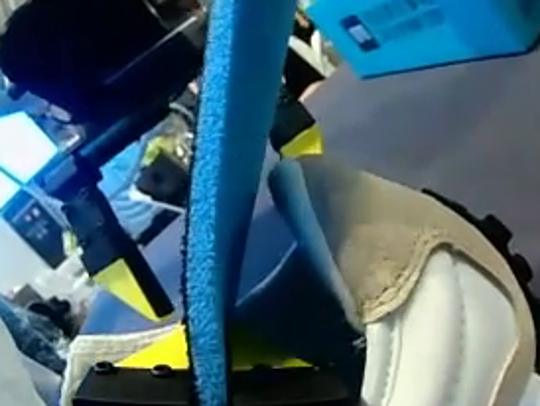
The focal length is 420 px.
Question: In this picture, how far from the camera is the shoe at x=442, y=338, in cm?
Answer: Around 8.3 centimetres.

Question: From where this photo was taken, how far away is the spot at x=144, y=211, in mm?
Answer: The depth is 2931 millimetres.

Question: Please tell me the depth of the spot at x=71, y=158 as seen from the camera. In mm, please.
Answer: Somewhere near 195 millimetres.

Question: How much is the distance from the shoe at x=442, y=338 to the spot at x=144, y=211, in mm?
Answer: roughly 3002 millimetres

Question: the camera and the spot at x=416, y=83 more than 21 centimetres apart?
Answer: Yes

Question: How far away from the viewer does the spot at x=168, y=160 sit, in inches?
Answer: Around 100.5 inches.

